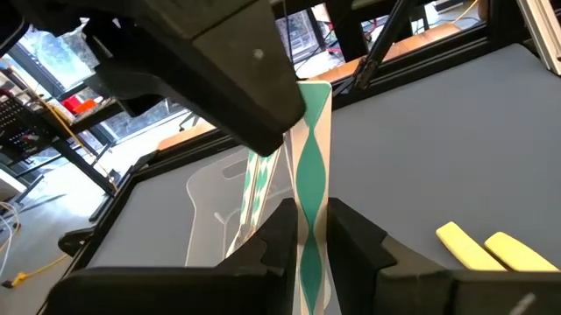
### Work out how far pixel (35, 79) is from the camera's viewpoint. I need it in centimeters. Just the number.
321.0

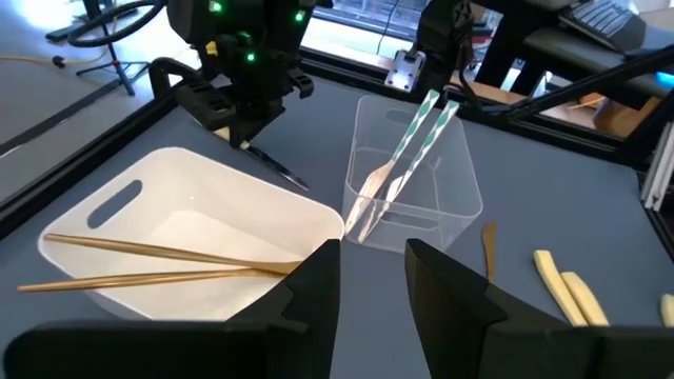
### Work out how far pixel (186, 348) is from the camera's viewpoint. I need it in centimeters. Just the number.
3.6

